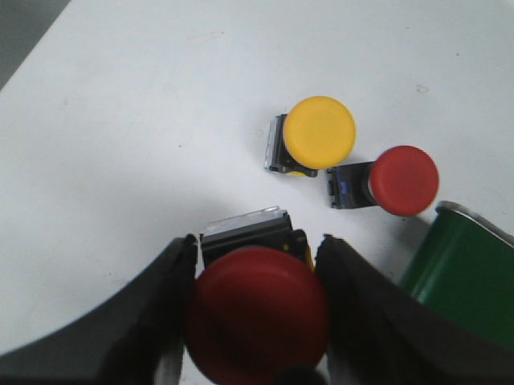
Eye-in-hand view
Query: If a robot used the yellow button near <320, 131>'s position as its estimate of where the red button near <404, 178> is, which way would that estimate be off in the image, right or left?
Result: Left
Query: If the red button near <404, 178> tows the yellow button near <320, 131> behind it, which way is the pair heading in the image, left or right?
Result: Right
